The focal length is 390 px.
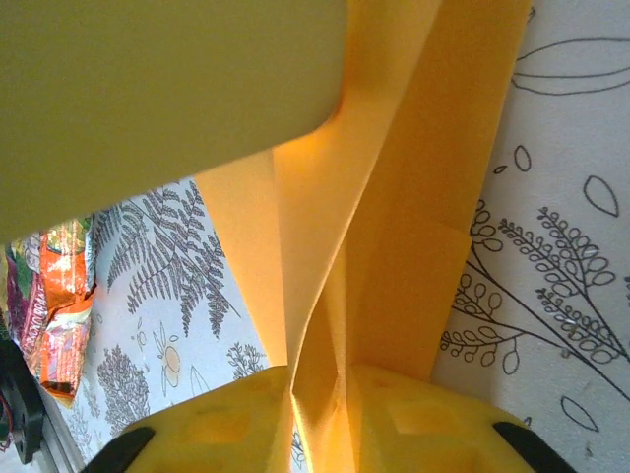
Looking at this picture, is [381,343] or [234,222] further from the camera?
[234,222]

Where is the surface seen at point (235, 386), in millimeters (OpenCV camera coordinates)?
(-17, 31, 78)

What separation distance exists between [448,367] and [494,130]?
0.155 ft

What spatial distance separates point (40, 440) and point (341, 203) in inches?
14.29

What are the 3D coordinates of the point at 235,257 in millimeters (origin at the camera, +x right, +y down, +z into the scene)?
(-25, 7, 117)

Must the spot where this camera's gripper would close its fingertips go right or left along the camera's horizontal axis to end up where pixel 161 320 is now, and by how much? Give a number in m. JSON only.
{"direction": "left", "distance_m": 0.064}

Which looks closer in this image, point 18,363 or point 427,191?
point 427,191

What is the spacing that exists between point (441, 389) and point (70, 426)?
0.896ft

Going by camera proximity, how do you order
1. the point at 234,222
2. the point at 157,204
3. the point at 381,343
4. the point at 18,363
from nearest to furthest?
the point at 381,343
the point at 234,222
the point at 157,204
the point at 18,363

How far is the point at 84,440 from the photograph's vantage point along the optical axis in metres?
0.235

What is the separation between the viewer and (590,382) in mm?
63

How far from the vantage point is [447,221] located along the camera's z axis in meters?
0.073

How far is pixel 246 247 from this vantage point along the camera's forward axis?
0.365 feet

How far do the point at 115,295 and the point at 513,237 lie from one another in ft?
0.571

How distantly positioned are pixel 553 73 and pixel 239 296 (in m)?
0.097

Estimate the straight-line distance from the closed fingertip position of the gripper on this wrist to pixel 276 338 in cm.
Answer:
2.1

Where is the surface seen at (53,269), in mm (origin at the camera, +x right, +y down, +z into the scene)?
(-112, 14, 161)

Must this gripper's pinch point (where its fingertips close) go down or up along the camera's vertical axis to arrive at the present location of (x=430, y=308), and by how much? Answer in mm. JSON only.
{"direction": "up", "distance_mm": 21}

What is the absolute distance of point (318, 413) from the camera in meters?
0.088

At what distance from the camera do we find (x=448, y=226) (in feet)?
0.239

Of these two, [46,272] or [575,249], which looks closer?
[575,249]

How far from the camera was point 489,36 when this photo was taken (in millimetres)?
64

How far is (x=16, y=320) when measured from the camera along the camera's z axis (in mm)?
187

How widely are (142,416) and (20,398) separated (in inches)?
7.36

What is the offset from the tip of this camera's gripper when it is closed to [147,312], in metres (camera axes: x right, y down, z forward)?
(-0.073, -0.003, 0.069)

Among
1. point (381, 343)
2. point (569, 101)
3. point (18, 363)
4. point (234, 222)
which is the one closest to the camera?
point (569, 101)

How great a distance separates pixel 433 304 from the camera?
77 mm
